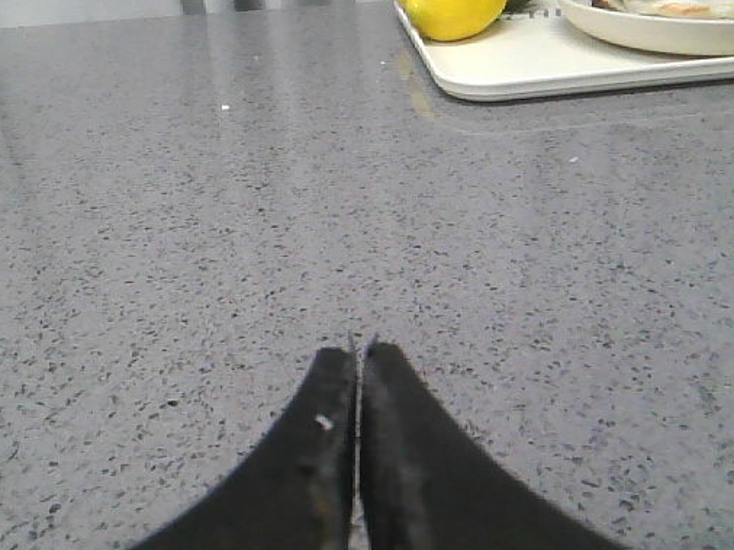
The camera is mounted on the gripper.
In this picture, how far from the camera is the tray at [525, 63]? 46.2 cm
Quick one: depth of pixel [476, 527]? 7.0 cm
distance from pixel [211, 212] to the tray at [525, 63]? 25.5 cm
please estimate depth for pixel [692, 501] 17.4 cm
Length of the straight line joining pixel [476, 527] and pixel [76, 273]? 24.1 cm
